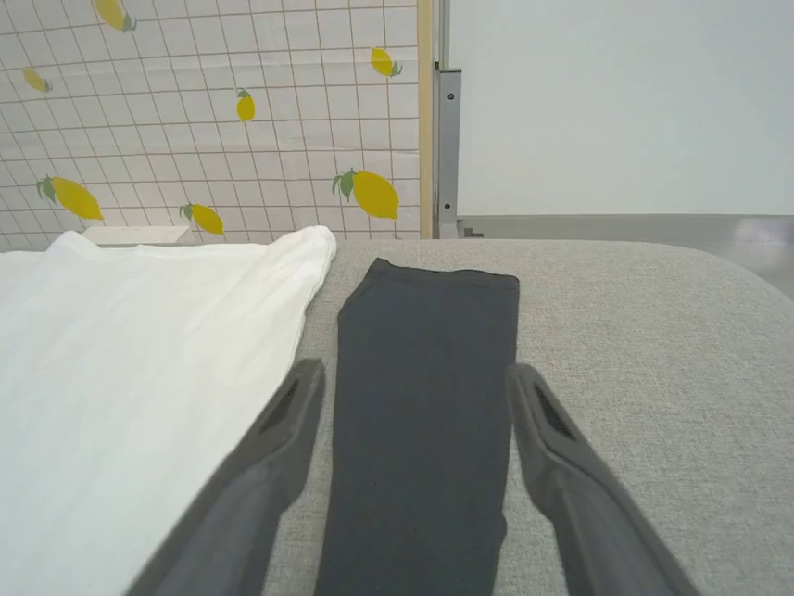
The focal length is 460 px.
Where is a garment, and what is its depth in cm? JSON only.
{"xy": [428, 321], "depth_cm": 26.9}
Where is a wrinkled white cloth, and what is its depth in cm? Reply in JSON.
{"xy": [41, 386], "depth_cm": 22.8}
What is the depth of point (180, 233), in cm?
84.2
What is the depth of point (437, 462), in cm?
19.5
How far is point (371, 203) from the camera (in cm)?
79.0
